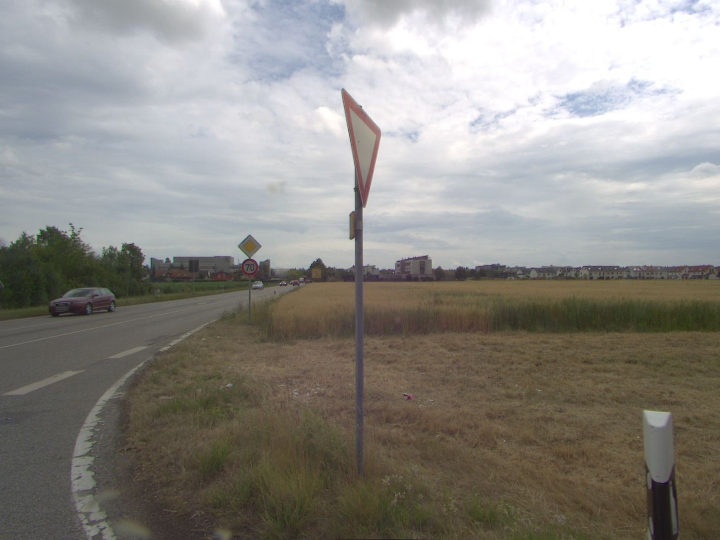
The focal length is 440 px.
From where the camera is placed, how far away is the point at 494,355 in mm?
9328

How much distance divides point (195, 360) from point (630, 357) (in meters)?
8.79

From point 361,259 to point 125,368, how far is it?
640 cm

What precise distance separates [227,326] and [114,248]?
4692 centimetres

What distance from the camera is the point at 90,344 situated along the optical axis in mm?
11288

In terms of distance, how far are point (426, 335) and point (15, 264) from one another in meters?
35.5

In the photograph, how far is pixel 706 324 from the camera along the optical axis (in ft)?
47.3

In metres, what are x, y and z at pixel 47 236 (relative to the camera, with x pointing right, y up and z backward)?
(-34.69, 3.60, -51.28)

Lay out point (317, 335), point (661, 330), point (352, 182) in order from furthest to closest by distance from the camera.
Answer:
1. point (661, 330)
2. point (317, 335)
3. point (352, 182)

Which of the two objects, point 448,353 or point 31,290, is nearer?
point 448,353

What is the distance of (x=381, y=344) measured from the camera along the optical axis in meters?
10.7

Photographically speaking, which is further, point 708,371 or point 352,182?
point 708,371

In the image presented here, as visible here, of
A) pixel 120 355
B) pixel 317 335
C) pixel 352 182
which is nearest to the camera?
pixel 352 182

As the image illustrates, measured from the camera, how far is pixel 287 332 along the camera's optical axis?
1288 cm

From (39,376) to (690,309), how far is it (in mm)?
18380

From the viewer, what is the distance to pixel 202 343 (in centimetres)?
1084

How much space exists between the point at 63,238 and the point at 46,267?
618cm

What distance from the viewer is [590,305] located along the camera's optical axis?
14.7m

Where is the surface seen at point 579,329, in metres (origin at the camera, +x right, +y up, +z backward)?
(7.00, -1.81, -13.68)

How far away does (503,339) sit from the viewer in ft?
37.9

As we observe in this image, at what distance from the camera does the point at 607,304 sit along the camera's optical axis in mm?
14376

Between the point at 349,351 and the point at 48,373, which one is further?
the point at 349,351

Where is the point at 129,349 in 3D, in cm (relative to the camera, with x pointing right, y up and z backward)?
(-518, -172, -1023)
